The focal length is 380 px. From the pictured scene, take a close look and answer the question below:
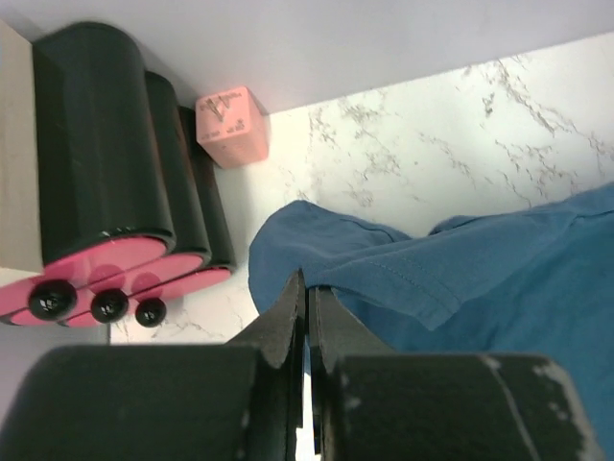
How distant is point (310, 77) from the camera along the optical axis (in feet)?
1.329

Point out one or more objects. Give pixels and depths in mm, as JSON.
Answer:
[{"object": "pink cube", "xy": [232, 126], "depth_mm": 389}]

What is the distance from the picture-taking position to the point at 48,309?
0.263 meters

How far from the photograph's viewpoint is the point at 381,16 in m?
0.340

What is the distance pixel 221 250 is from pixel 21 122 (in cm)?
18.3

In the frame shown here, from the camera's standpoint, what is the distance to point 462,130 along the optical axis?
0.401 m

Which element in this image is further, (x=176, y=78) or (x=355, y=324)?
(x=176, y=78)

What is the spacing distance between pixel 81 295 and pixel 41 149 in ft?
0.392

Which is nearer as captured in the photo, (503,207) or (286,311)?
(286,311)

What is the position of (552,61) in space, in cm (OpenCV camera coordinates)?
(25.8, -18.3, 40.0)

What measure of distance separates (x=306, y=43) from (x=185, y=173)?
0.169 m

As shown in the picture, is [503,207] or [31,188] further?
[503,207]

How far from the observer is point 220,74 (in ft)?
1.257

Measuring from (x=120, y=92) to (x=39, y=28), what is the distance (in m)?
0.095

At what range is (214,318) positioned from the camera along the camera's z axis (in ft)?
1.316

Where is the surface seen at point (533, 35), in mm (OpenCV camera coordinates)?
(230, -205, 386)

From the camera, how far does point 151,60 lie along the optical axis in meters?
0.352

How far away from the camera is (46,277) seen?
0.852 ft
